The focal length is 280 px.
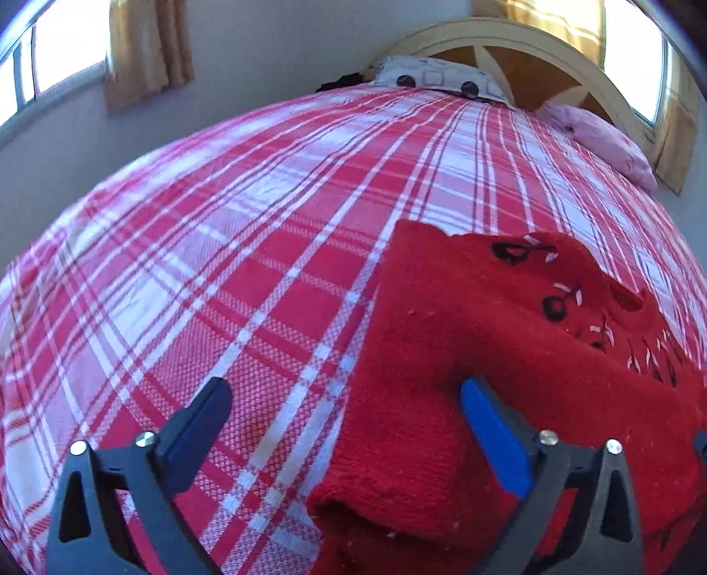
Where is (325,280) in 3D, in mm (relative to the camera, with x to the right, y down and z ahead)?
(-17, -4, 167)

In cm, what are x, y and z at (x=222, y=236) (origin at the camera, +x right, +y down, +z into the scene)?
(-10.0, -4.0, 19.4)

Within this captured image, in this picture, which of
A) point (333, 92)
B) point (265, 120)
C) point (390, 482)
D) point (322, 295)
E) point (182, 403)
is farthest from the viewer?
point (333, 92)

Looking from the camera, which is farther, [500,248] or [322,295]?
[500,248]

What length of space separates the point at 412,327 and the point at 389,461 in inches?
2.31

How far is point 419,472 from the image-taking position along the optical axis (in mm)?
81

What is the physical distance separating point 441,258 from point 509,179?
23.6 centimetres

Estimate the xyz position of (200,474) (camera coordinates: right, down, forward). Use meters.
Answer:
(-0.065, 0.079, 0.085)

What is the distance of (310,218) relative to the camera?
8.34 inches

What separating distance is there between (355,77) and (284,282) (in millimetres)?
1689

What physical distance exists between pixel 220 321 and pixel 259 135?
336mm

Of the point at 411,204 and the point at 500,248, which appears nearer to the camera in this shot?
the point at 500,248

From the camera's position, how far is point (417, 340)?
0.118 meters

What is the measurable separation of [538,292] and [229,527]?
21.7 centimetres

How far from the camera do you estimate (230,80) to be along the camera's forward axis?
1048mm

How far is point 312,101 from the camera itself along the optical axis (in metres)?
0.558

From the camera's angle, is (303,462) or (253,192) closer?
(303,462)

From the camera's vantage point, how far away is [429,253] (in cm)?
14.9

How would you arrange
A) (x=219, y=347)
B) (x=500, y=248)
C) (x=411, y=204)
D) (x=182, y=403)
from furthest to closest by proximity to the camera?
(x=411, y=204)
(x=500, y=248)
(x=219, y=347)
(x=182, y=403)

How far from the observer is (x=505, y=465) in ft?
0.205

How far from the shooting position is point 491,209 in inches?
9.22

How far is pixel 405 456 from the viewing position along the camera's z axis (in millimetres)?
86

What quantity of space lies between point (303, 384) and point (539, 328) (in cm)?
12.3
